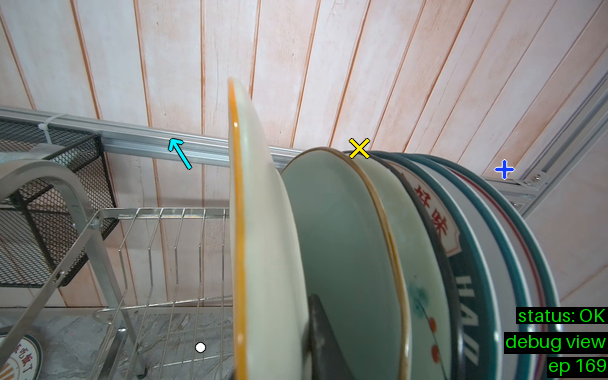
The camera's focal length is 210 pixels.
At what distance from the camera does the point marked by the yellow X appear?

38.0 cm

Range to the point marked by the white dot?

42.7 cm

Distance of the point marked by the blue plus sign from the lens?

43.0 cm

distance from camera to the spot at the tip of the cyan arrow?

29.2 cm

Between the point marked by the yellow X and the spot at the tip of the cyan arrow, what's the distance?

30.0 cm

